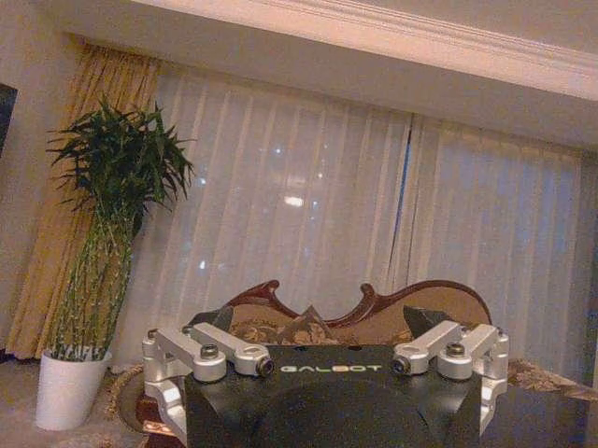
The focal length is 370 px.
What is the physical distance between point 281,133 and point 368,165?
0.739 m

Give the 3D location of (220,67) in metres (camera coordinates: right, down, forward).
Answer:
(-0.592, -1.191, 2.709)

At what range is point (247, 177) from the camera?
9.484 ft

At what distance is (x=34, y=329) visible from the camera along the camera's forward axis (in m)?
2.534

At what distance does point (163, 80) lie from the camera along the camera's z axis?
2912 millimetres

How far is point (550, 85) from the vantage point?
213.0 centimetres

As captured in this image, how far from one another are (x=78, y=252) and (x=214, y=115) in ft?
4.666

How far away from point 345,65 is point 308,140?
74.4cm

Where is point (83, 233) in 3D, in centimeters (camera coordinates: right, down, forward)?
(-152.8, 3.5, 258.3)

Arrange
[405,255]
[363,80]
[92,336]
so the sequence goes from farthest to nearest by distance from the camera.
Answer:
[405,255] > [363,80] > [92,336]

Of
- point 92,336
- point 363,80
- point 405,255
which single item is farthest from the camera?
point 405,255

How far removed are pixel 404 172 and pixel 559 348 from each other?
1.869 m

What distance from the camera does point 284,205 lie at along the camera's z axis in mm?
2888

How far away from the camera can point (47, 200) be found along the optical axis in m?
2.609

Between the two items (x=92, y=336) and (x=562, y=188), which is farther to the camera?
(x=562, y=188)

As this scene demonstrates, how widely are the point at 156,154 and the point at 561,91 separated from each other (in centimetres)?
236.1

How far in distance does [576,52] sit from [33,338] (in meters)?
3.899

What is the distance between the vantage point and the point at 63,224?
259.5 centimetres

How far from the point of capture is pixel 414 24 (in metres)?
2.086

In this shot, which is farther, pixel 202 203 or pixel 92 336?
pixel 202 203

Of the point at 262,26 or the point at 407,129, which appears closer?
the point at 262,26

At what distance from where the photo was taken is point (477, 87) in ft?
7.393

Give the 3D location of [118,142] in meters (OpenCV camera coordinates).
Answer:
(-0.951, -0.452, 1.916)
